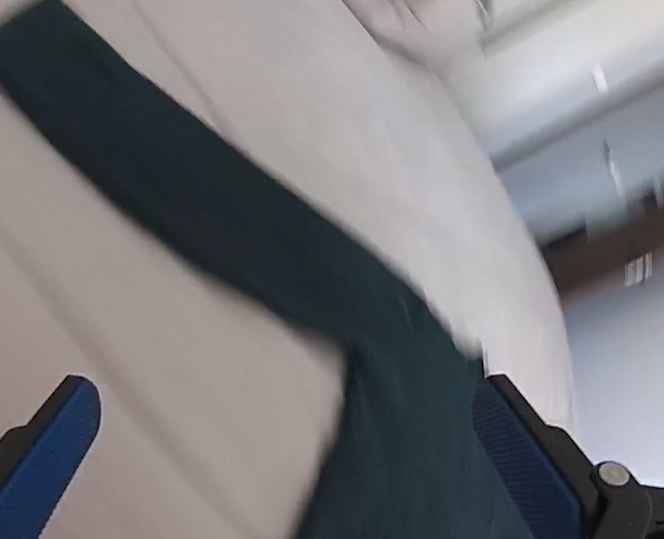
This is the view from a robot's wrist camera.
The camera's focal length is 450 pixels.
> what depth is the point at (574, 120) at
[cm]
About 235.7 cm
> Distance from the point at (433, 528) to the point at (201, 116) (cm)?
About 38.1 cm
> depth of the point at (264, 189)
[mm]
About 318 mm
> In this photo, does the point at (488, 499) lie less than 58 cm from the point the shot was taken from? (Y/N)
Y
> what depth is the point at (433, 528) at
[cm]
About 32.4 cm
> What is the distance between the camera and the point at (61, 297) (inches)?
About 7.1 in
